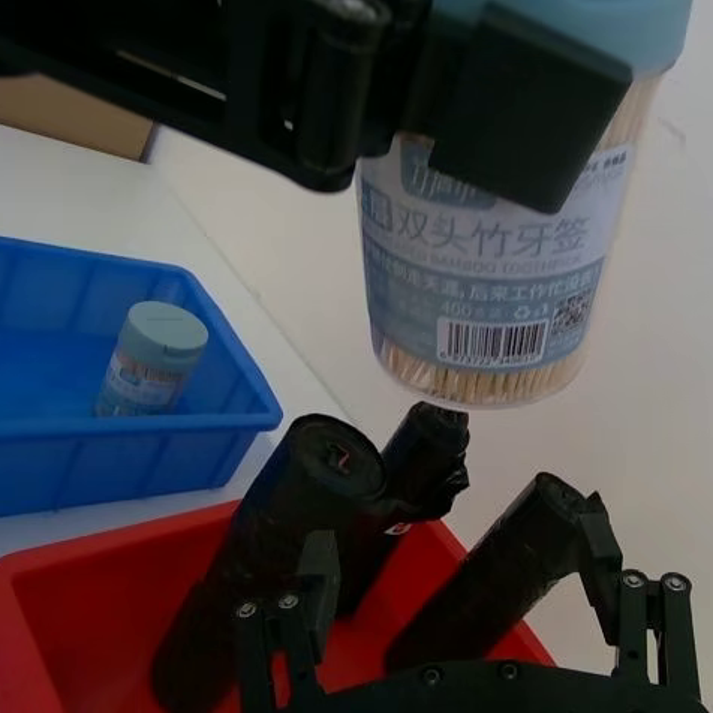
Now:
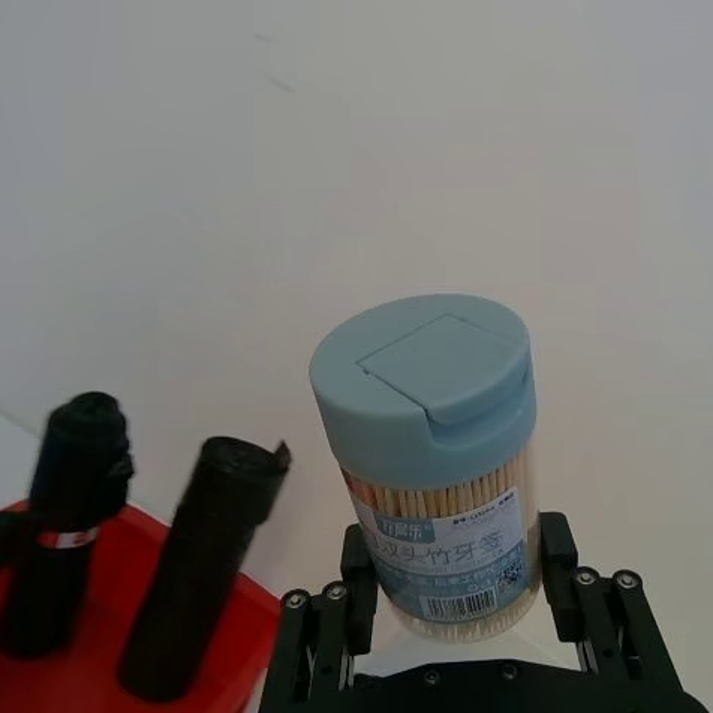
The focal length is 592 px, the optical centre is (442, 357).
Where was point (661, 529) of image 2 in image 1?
out of view
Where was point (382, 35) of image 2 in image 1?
out of view
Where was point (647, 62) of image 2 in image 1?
out of view
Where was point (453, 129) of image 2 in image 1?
out of view
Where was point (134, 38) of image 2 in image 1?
hidden
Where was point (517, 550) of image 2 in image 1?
on the gripper
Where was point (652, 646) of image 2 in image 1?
on the gripper
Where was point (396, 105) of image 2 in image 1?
out of view
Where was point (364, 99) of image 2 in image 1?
out of view
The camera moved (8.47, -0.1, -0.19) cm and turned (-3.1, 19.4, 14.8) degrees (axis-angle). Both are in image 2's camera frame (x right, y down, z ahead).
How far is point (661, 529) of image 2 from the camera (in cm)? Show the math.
Match in image 1: out of view, so can't triangulate
Estimated depth ≈ 37.5 cm
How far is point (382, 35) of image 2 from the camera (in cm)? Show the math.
Match in image 1: out of view, so can't triangulate
Estimated depth ≈ 37.1 cm
